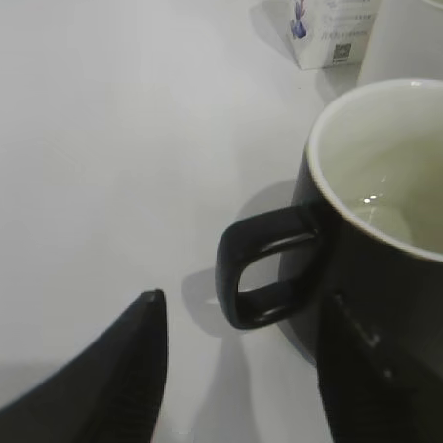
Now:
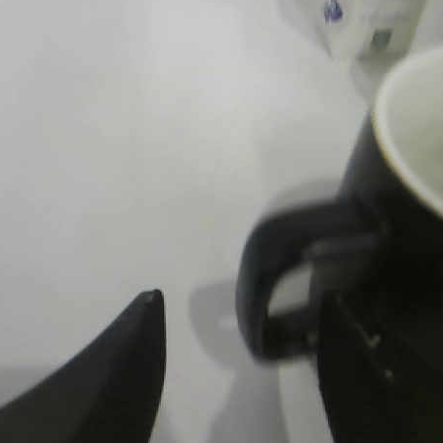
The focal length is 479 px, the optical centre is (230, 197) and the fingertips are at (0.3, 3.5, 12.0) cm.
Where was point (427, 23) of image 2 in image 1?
[373, 44]
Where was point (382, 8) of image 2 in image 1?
[339, 27]
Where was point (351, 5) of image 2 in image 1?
[313, 25]
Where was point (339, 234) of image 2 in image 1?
[286, 234]
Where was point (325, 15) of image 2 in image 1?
[292, 32]
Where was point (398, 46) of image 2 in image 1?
[357, 57]
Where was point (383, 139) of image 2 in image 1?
[313, 166]
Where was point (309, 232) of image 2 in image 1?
[264, 233]
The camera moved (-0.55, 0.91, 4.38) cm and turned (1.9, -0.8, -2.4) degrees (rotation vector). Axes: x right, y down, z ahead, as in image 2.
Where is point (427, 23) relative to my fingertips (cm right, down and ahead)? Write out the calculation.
Same point in image 1: (373, 44)
Lens distortion: small
With the camera's turn undone = (373, 44) rotated by (-1.9, 0.8, 2.4) degrees = (385, 67)
Shift in y = 67 - 23 = 44 px
Pixels from centre = 67 - 197 = -130 px
Depth = (focal length * move down - pixels from centre * move ahead) / shift = (479 * 0.91 - (-130) * 4.38) / 44 = (435.89 - (-569.4)) / 44 = 1005.29 / 44 = 22.8 cm
Right of the camera ~ 9.3 cm
Down from the camera ~ -8.1 cm
Offset = (right, down, depth) - fingertips = (9.3, -8.1, 22.8) - (0.3, 3.5, 12.0) = (9.0, -11.6, 10.8) cm
Is that point where the fingertips would close? no
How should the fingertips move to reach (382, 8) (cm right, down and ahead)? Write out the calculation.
Same point in image 1: (339, 27)
Lens distortion: small
With the camera's turn undone = (339, 27) rotated by (-1.9, 0.8, 2.4) degrees = (351, 49)
Shift in y = 49 - 8 = 41 px
Pixels from centre = 49 - 197 = -148 px
Depth = (focal length * move down - pixels from centre * move ahead) / shift = (479 * 0.91 - (-148) * 4.38) / 41 = (435.89 - (-648.24)) / 41 = 1084.13 / 41 = 26.4 cm
Right of the camera ~ 8.2 cm
Down from the camera ~ -10.3 cm
Offset = (right, down, depth) - fingertips = (8.2, -10.3, 26.4) - (0.3, 3.5, 12.0) = (7.9, -13.8, 14.4) cm
Is that point where the fingertips would close? no
